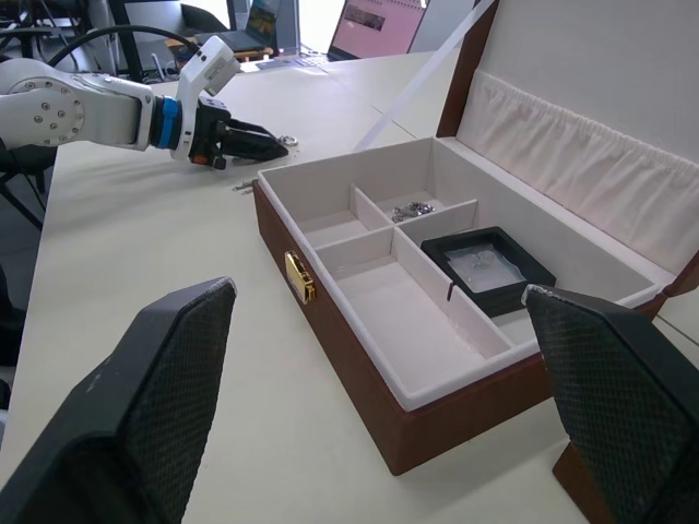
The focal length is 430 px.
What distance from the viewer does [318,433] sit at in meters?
0.223

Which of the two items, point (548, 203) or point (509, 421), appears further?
point (548, 203)

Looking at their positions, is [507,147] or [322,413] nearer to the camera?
[322,413]

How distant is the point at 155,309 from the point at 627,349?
8.0 centimetres

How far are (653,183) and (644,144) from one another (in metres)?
0.024

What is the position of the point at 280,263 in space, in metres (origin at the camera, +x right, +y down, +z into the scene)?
(-0.052, 0.002, 0.316)

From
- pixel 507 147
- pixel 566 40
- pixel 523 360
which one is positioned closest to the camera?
pixel 523 360

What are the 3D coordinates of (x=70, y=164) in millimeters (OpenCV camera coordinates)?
(-304, -106, 457)

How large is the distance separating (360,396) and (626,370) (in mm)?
163

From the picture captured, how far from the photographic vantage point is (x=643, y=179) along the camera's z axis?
25.1 centimetres

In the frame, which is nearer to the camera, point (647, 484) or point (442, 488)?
point (647, 484)

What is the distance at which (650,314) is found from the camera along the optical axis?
234mm

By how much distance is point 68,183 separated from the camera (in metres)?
0.425

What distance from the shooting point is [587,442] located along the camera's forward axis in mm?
79

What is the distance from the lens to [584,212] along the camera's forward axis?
0.287 meters

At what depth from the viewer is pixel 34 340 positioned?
272 millimetres

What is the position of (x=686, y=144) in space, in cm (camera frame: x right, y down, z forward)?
(18.7, -6.5, 23.2)

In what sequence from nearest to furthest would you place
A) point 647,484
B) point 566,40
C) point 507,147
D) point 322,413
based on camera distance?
point 647,484
point 322,413
point 566,40
point 507,147

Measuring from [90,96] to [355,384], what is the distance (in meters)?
0.330

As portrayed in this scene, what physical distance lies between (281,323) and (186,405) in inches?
8.43

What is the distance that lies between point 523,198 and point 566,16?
0.125 m

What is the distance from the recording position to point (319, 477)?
0.675 feet

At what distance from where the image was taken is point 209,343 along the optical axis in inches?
3.29
